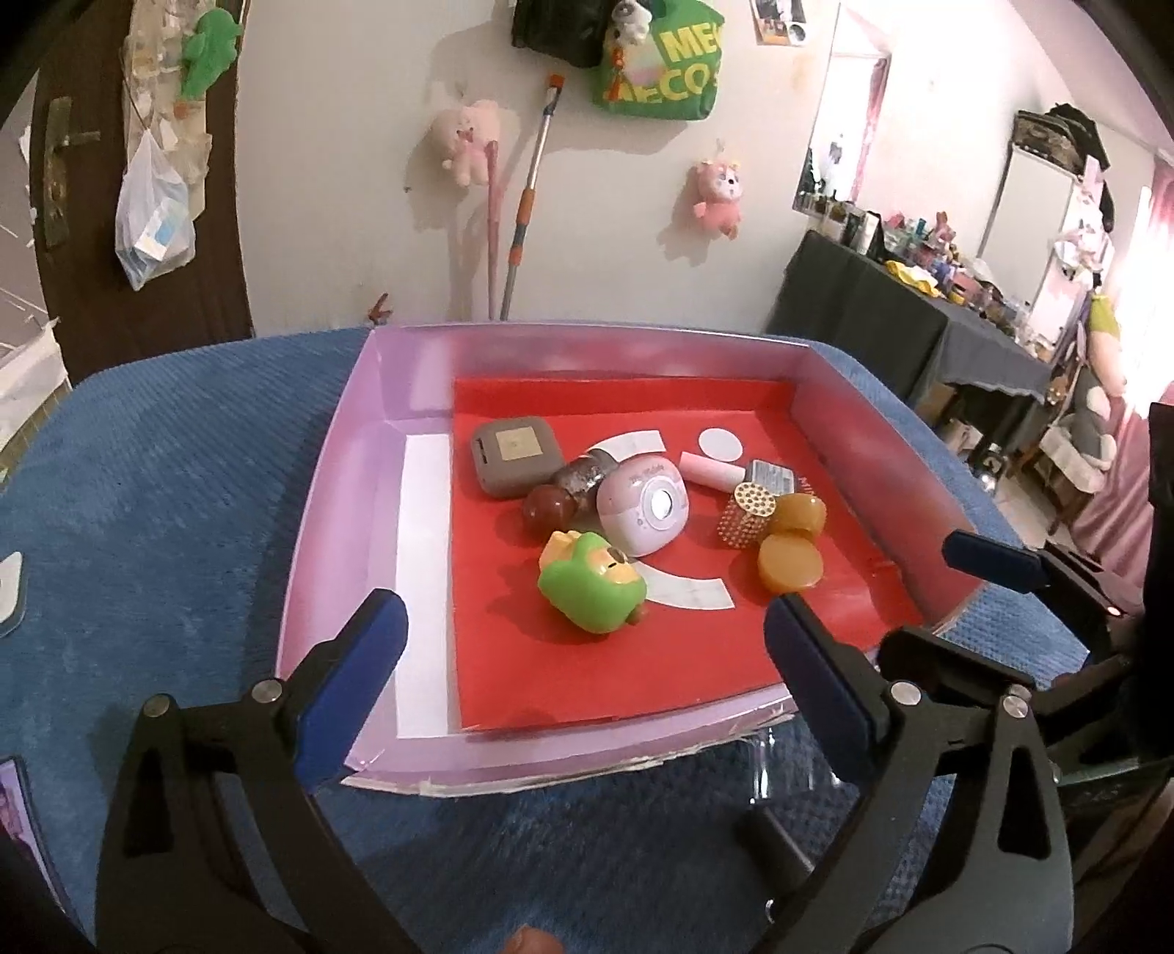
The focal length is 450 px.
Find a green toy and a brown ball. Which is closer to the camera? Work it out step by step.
Green toy: at (591, 584), depth ≈ 17.3 cm
Brown ball: at (549, 507), depth ≈ 21.9 cm
Compare the depths: 17.3 < 21.9
Answer: green toy
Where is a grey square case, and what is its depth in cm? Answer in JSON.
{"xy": [514, 456], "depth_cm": 24.2}
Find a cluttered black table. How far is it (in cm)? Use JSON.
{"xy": [918, 316], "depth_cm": 92.4}
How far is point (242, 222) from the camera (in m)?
0.882
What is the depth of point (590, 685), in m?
0.172
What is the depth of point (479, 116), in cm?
84.8
